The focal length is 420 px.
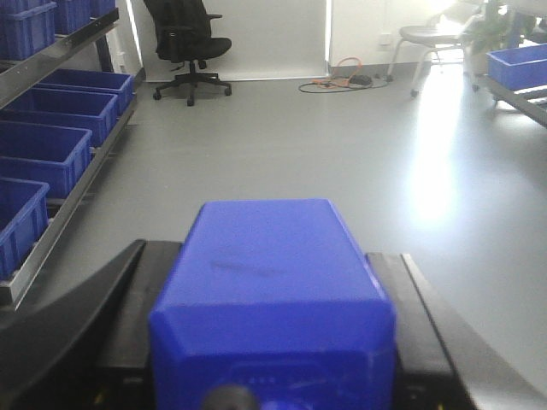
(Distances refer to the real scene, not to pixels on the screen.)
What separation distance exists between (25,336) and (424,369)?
0.223 feet

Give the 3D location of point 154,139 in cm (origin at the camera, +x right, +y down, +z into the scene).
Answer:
(-73.7, -31.9, 290.4)

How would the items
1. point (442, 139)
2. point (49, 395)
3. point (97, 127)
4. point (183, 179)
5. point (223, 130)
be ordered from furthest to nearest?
point (223, 130) > point (442, 139) > point (183, 179) > point (97, 127) > point (49, 395)

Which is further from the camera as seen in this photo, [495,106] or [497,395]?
[495,106]

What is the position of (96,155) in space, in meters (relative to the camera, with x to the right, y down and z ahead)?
(-0.806, -0.151, 2.066)

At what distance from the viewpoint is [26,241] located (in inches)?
57.23

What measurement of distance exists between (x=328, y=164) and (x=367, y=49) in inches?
69.10

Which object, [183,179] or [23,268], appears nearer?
[23,268]

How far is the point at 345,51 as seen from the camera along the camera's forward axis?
3.72 metres

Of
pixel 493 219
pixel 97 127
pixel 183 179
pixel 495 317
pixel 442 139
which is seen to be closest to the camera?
pixel 495 317

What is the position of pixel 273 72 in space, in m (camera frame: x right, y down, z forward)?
(0.118, -1.051, 3.882)

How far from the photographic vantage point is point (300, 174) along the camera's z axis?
2.33m

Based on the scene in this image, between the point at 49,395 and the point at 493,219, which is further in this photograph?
the point at 493,219

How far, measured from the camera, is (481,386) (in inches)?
2.64

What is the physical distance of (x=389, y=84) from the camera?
365.6 cm

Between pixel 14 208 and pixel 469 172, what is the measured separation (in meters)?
2.12

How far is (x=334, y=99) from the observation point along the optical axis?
340.9cm

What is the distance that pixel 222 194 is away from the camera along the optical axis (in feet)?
7.17

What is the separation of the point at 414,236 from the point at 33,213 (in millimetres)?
1487

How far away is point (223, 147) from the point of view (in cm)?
271.7

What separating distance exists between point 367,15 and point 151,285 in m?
3.90

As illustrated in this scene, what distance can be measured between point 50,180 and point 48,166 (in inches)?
2.26

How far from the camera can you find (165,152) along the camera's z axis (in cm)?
270.2
